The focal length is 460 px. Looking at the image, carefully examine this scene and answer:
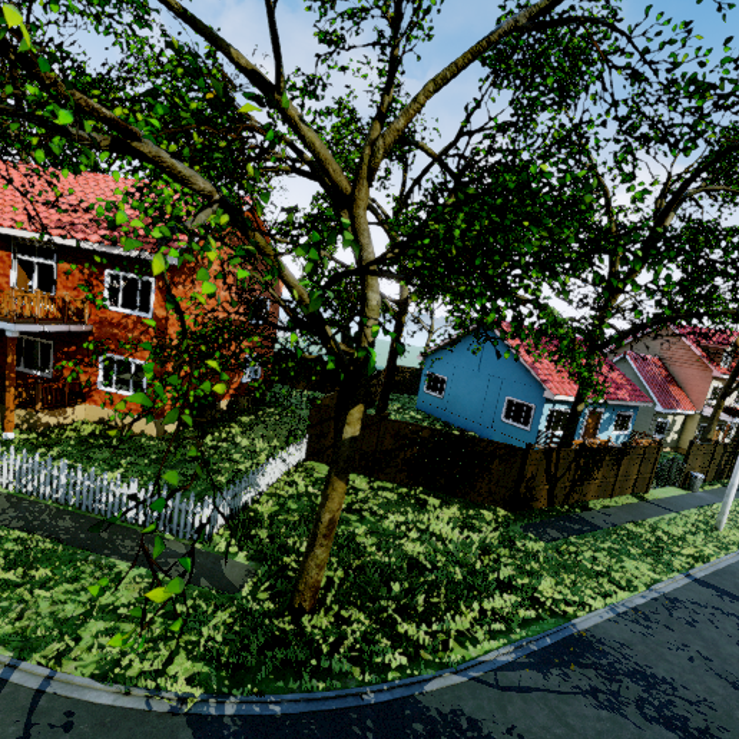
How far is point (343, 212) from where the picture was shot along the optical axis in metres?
9.51

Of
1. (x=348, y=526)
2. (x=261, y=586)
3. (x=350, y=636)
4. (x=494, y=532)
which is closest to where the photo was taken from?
(x=350, y=636)

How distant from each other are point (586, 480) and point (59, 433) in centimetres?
2006

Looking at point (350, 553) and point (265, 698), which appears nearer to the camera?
point (265, 698)

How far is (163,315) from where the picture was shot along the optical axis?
54.8 feet

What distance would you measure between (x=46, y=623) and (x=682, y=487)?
91.2ft

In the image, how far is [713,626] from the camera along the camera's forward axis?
36.8 feet

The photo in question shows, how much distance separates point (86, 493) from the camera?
1155cm

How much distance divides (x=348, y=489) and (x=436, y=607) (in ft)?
21.0

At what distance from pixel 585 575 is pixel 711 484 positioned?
19000mm

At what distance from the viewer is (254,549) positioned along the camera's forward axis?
11.2 metres

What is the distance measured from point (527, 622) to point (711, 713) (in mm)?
3575

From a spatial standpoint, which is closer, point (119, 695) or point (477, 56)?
point (119, 695)

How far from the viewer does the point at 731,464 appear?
27.3 m

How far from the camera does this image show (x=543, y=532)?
15221 millimetres

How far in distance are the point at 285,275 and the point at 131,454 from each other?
11.4m

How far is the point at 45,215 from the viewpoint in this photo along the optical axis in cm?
1786

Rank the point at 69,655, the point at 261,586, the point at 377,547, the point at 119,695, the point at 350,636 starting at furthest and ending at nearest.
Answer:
the point at 377,547 > the point at 261,586 > the point at 350,636 > the point at 69,655 > the point at 119,695

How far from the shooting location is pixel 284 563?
35.4 feet

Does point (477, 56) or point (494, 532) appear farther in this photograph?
point (494, 532)

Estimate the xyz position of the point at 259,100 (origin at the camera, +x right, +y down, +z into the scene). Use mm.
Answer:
(-637, -1558, 2824)

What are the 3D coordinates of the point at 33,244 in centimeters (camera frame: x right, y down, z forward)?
(-1236, -453, 1761)

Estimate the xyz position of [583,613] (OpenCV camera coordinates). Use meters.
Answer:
(5.36, 6.13, 10.91)
